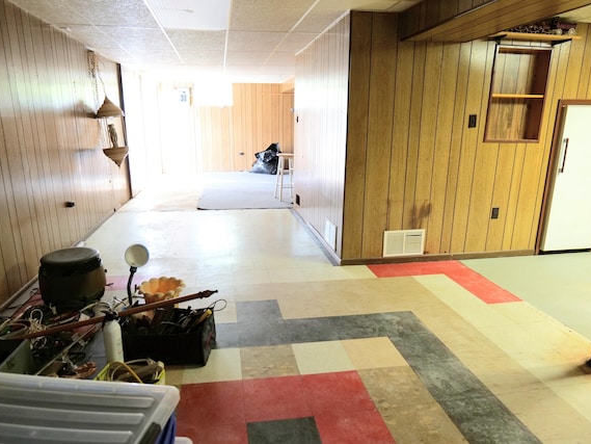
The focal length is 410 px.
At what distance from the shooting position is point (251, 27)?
4062 mm

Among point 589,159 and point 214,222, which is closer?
point 589,159

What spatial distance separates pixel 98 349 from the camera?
2.42m

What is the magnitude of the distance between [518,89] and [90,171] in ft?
16.1

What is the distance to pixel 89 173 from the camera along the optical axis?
5034 millimetres

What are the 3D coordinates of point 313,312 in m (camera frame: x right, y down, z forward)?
(0.13, 0.66, 2.96)

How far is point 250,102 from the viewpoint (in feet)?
34.4

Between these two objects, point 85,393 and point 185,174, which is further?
point 185,174

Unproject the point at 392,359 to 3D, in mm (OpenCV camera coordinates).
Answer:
(564, 803, 2392)

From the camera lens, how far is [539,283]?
359 centimetres

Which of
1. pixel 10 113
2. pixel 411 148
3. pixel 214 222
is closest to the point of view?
pixel 10 113

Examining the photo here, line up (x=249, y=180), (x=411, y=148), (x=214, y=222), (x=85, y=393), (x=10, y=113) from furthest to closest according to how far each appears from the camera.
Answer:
(x=249, y=180), (x=214, y=222), (x=411, y=148), (x=10, y=113), (x=85, y=393)

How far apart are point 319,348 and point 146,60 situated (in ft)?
18.5

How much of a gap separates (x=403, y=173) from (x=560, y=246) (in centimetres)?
197

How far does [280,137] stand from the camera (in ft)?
35.5

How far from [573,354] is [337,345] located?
4.65ft

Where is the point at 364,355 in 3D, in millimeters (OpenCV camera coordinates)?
(407, 792, 2431)

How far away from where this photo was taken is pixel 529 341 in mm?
2619

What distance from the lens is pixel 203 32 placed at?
4385 millimetres

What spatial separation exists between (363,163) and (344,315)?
150 centimetres

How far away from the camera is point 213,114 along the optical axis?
411 inches

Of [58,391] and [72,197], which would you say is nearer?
[58,391]

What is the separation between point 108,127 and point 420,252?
4.27 meters
